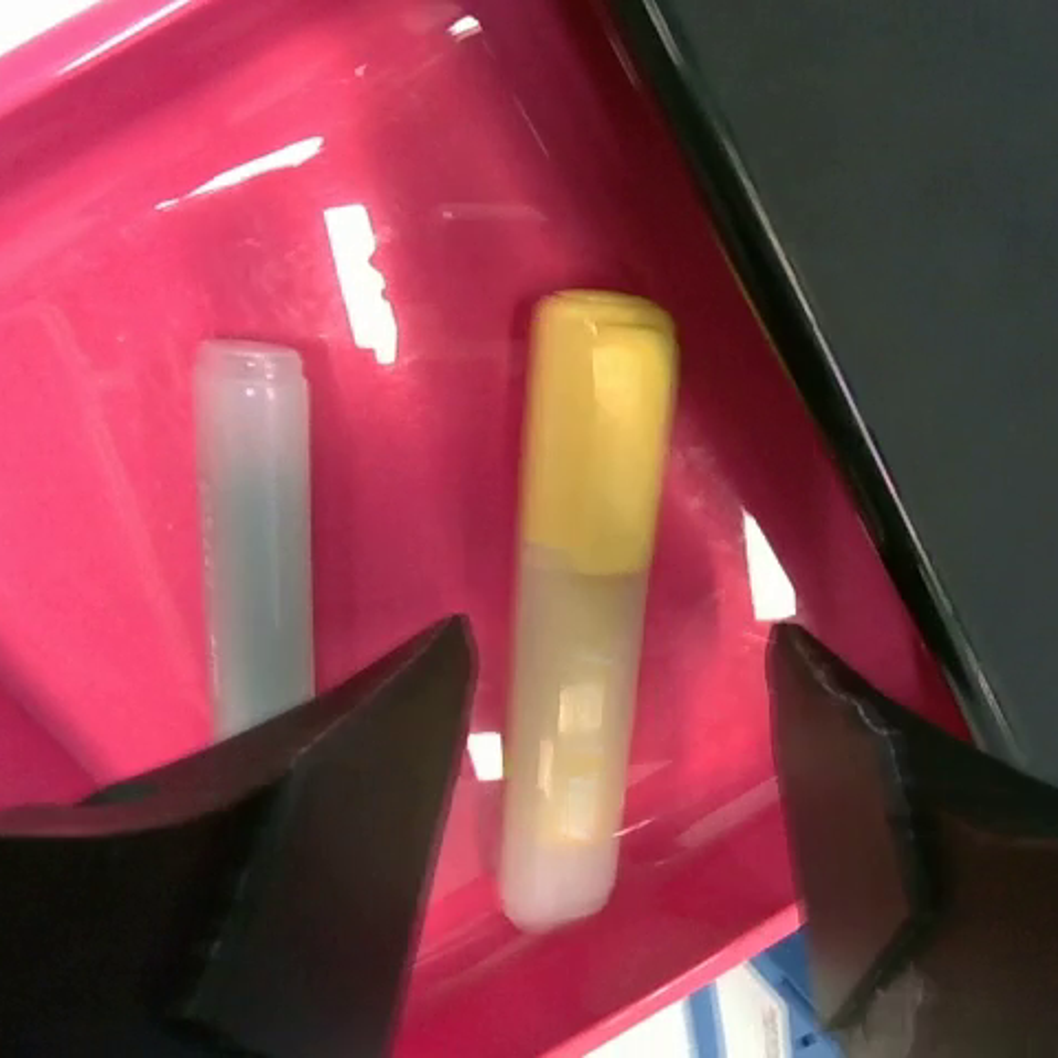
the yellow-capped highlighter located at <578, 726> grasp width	2.2 cm
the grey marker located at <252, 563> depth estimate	13.6 cm
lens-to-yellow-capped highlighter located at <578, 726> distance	14.9 cm
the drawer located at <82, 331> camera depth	12.9 cm
